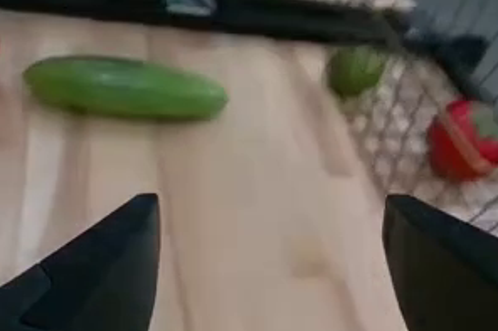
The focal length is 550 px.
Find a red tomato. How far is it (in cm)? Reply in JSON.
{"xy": [475, 126], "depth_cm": 46.6}
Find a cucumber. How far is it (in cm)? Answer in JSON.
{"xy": [90, 84], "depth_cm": 42.6}
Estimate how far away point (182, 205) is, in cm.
40.1
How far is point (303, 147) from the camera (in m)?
0.484
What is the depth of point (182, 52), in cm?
54.5
